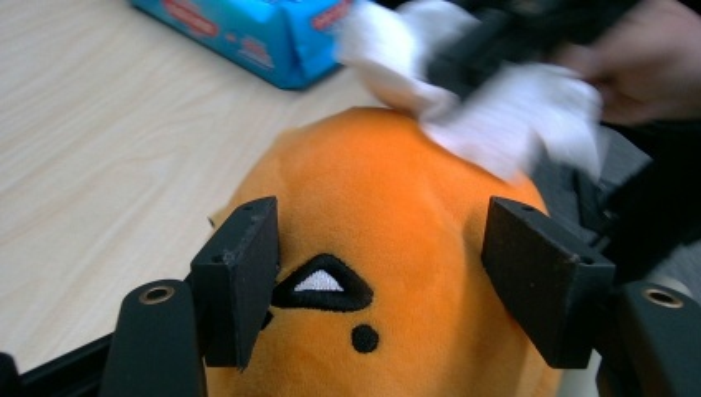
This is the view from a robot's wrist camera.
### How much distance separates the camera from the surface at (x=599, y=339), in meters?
0.064

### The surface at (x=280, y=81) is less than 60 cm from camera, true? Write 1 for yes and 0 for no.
1

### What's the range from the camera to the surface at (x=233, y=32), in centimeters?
26.8

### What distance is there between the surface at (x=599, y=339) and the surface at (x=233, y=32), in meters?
0.286

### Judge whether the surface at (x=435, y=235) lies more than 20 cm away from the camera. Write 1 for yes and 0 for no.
0

